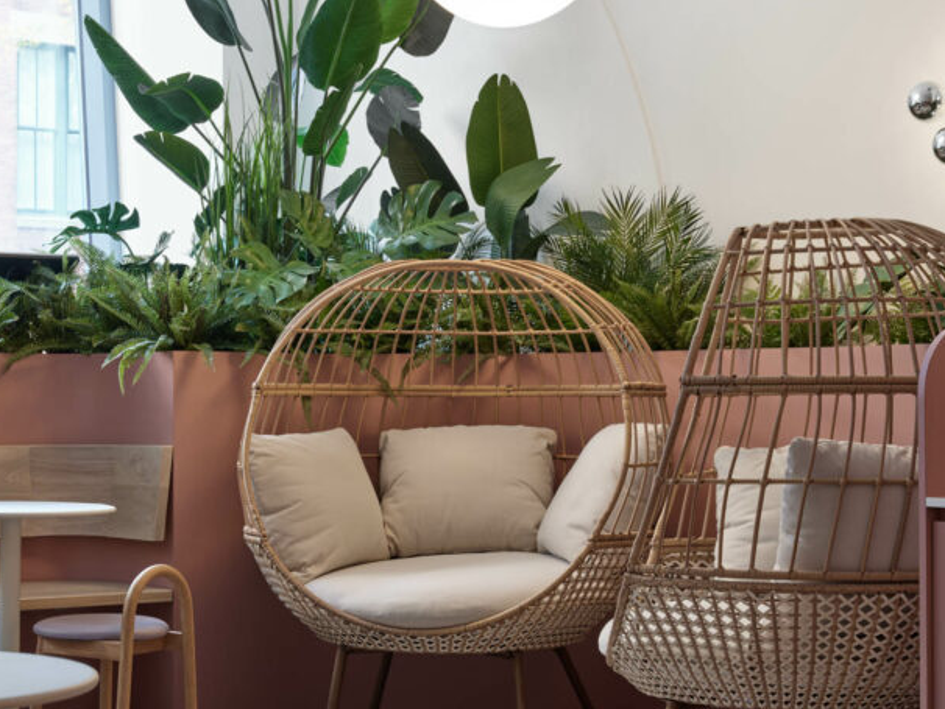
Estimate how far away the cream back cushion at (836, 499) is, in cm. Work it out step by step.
Edge pixels: (780, 510), (917, 510)
Physical size ≈ 28.0 cm
Size in pixels = 917 - 780 = 137 px
Focal length ≈ 1760 px
Depth = focal length * physical size / size in pixels = 1760 * 28.0 / 137 = 359.7 cm
